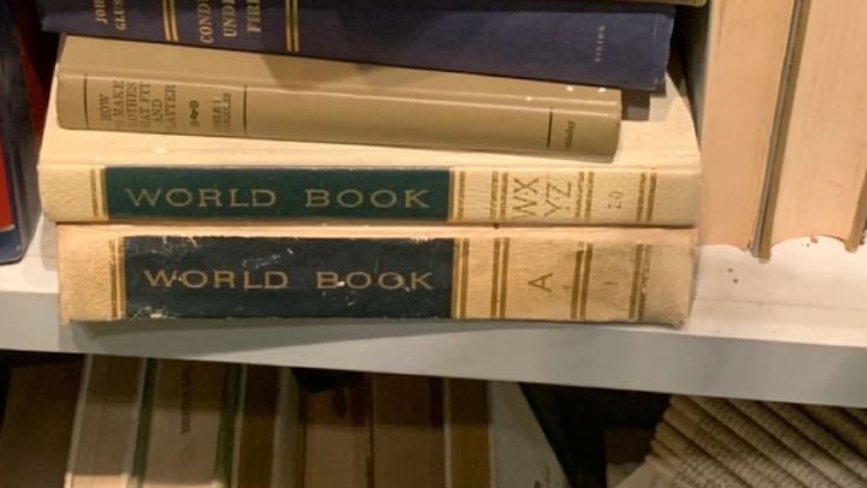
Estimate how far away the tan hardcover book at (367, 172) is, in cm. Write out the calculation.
Endpoints: (38, 155), (699, 155)
True size ~ 26.3 cm
Size in the image = 699 - 38 = 661 px
Focal length ~ 1390 px
Depth = focal length * true size / size in the image = 1390 * 26.3 / 661 = 55.3 cm
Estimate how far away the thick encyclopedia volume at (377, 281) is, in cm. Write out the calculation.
Endpoints: (57, 273), (693, 277)
True size ~ 26.1 cm
Size in the image = sqrt((693 - 57)**2 + (277 - 273)**2) = 636 px
Depth = focal length * true size / size in the image = 1390 * 26.1 / 636 = 57.0 cm
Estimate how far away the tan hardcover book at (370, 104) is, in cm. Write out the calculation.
Endpoints: (54, 83), (620, 115)
True size ~ 22.6 cm
Size in the image = sqrt((620 - 54)**2 + (115 - 83)**2) = 567 px
Depth = focal length * true size / size in the image = 1390 * 22.6 / 567 = 55.4 cm
